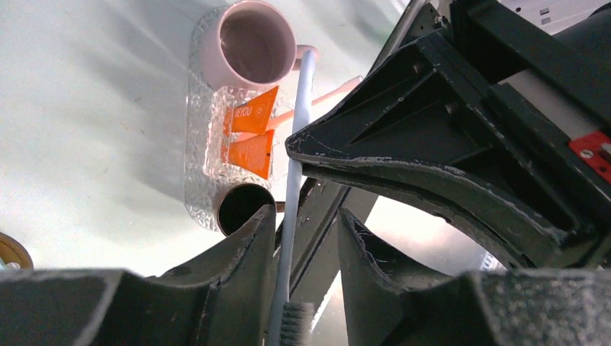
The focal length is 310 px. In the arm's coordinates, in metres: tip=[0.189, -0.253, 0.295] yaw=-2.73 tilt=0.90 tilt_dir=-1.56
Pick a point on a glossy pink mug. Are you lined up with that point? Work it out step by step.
Glossy pink mug: pixel (249, 43)
Going straight down, the gripper lands at: (297, 210)
Error right in the picture ≈ 0.050 m, after correcting for the viewing angle (in raw pixels, the point is left of the landing spot)
Error up in the picture ≈ 0.170 m
Picture right, in the arm's axes = (cos(yaw), sin(yaw)) = (cos(-2.73), sin(-2.73)) = (-0.916, -0.400)
Picture up, in the arm's axes = (-sin(yaw), cos(yaw)) = (0.400, -0.916)
Move = error right * picture right + error up * picture up = 0.050 * (-0.916, -0.400) + 0.170 * (0.400, -0.916) = (0.022, -0.176) m
Goal = tip + move = (0.189, -0.253) + (0.022, -0.176) = (0.211, -0.429) m
Length of the move = sqrt(0.022^2 + (-0.176)^2) = 0.177 m
Lined up (within 0.02 m)? 0.177 >= 0.02, so no
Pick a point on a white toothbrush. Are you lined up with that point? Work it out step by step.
White toothbrush: pixel (301, 122)
Going straight down, the gripper lands at: (297, 210)
Error right in the picture ≈ 0.008 m
Error up in the picture ≈ 0.044 m
Picture right, in the arm's axes = (cos(yaw), sin(yaw)) = (cos(-2.73), sin(-2.73)) = (-0.916, -0.400)
Picture up, in the arm's axes = (-sin(yaw), cos(yaw)) = (0.400, -0.916)
Move = error right * picture right + error up * picture up = 0.008 * (-0.916, -0.400) + 0.044 * (0.400, -0.916) = (0.010, -0.044) m
Goal = tip + move = (0.189, -0.253) + (0.010, -0.044) = (0.199, -0.297) m
Length of the move = sqrt(0.010^2 + (-0.044)^2) = 0.045 m
Lined up (within 0.02 m)? 0.045 >= 0.02, so no
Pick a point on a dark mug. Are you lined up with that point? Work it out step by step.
Dark mug: pixel (242, 209)
Going straight down, the gripper lands at: (297, 210)
Error right in the picture ≈ 0.036 m, after correcting for the viewing angle (in raw pixels, the point is left of the landing spot)
Error up in the picture ≈ -0.043 m
Picture right, in the arm's axes = (cos(yaw), sin(yaw)) = (cos(-2.73), sin(-2.73)) = (-0.916, -0.400)
Picture up, in the arm's axes = (-sin(yaw), cos(yaw)) = (0.400, -0.916)
Move = error right * picture right + error up * picture up = 0.036 * (-0.916, -0.400) + (-0.043) * (0.400, -0.916) = (-0.050, 0.025) m
Goal = tip + move = (0.189, -0.253) + (-0.050, 0.025) = (0.139, -0.228) m
Length of the move = sqrt((-0.050)^2 + 0.025^2) = 0.056 m
Lined up (within 0.02 m)? 0.056 >= 0.02, so no
